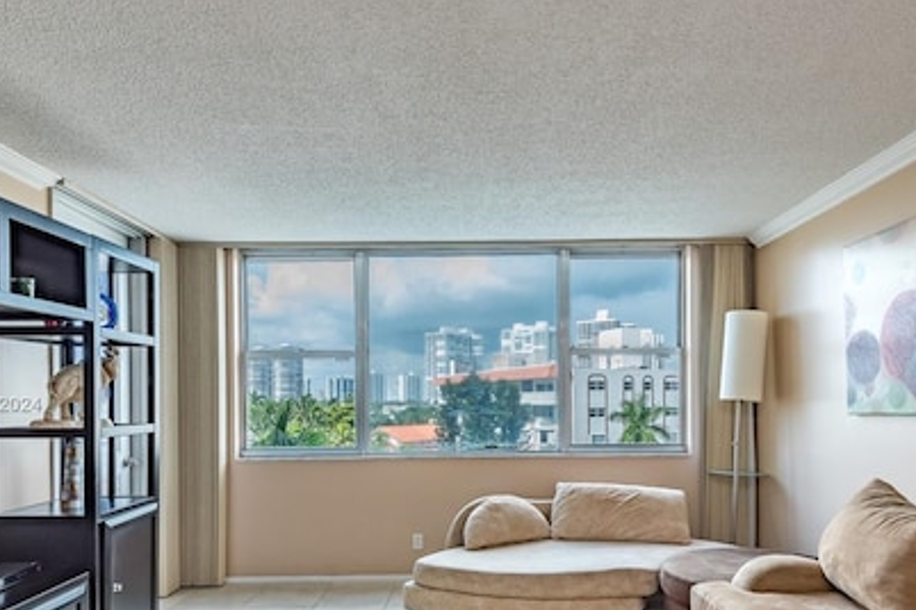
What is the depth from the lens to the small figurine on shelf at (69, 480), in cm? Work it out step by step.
Edge pixels: (73, 437), (69, 513)
Actual size across the line of sight: about 35.7 cm
Apparent size = sqrt((73 - 69)^2 + (513 - 437)^2) = 76 px
Focal length: about 710 px
Distance = focal length * actual size / apparent size = 710 * 35.7 / 76 = 333.5 cm
